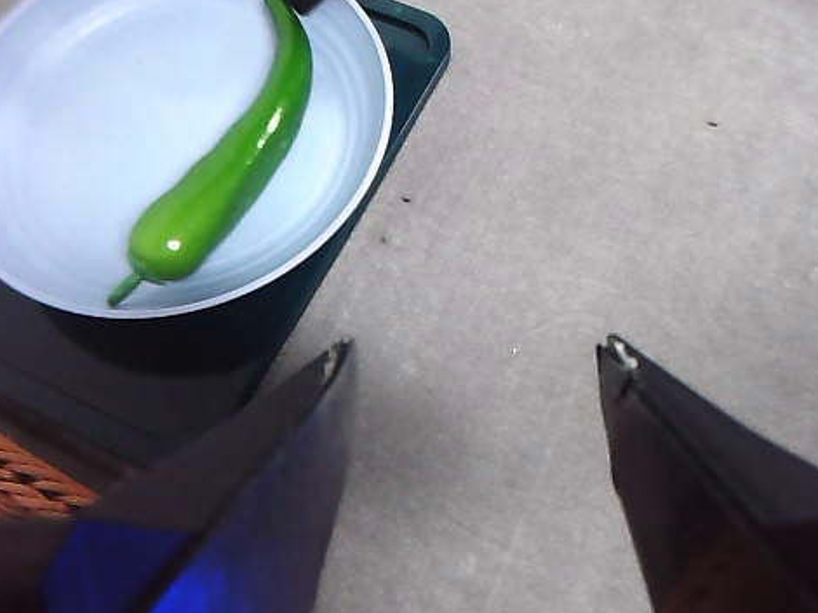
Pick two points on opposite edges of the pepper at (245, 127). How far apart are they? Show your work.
Actual span ~ 13.8 cm
Endpoints: (158, 282), (302, 28)
Apparent span = sqrt((302 - 158)**2 + (282 - 28)**2) = 292 px
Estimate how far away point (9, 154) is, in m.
0.353
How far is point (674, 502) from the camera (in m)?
0.097
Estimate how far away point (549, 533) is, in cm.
31.5
